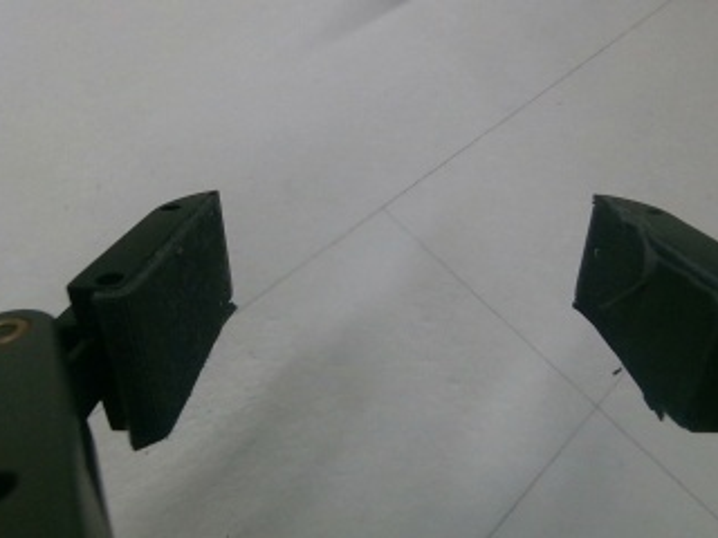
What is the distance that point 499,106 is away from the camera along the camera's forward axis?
7.79 inches

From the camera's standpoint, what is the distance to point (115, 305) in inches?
2.79

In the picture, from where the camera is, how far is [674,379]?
0.079 meters

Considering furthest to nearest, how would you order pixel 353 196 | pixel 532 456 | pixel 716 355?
pixel 353 196, pixel 532 456, pixel 716 355

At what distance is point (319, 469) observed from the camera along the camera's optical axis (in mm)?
129

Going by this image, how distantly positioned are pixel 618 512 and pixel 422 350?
6.7 centimetres

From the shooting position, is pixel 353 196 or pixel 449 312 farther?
pixel 353 196

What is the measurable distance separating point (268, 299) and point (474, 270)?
0.068 meters

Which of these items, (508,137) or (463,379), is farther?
(508,137)

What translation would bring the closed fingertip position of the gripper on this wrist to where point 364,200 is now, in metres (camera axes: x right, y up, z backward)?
(-0.006, 0.020, -0.066)

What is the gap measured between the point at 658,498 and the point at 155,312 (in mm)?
136

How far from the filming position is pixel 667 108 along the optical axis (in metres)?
0.201

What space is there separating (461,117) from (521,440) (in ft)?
0.409

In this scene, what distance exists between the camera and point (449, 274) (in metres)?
0.160

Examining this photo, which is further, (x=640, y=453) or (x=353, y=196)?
(x=353, y=196)

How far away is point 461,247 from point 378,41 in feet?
0.357

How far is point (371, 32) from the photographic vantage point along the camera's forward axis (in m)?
0.217

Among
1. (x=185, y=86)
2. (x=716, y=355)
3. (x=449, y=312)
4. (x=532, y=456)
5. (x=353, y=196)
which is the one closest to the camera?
(x=716, y=355)

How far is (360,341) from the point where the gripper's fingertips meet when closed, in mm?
48

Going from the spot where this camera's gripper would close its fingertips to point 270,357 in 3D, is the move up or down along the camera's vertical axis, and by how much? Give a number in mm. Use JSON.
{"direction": "down", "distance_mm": 31}

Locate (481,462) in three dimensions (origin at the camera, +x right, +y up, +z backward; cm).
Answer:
(3.3, -5.3, -13.2)

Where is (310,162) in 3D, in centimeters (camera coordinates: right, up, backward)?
(-1.8, 3.9, -18.0)

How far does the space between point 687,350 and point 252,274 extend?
11.9 cm

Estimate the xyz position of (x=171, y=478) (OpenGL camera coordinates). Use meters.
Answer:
(-0.048, -0.054, -0.127)

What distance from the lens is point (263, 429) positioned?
0.134m

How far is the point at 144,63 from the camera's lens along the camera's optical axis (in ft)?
0.661

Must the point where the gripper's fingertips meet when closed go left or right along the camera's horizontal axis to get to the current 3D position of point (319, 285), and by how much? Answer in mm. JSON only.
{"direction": "left", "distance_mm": 20}
